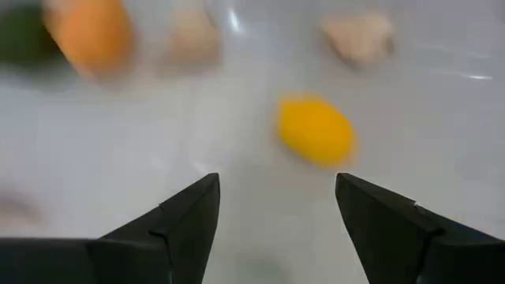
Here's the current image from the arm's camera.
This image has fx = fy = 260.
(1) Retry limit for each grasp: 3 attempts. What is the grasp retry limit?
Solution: 3 attempts
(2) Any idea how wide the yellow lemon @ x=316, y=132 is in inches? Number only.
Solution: 2.4
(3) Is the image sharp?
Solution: No, the whole scene looks blurry and out of focus.
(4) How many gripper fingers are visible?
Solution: Two
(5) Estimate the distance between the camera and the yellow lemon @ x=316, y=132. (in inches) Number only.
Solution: 7.8
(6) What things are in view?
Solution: Black gripper fingers, a yellow object, an orange object, a dark green object, tan objects, a pale surface
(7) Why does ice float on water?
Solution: Ice floats because it is less dense than liquid water.
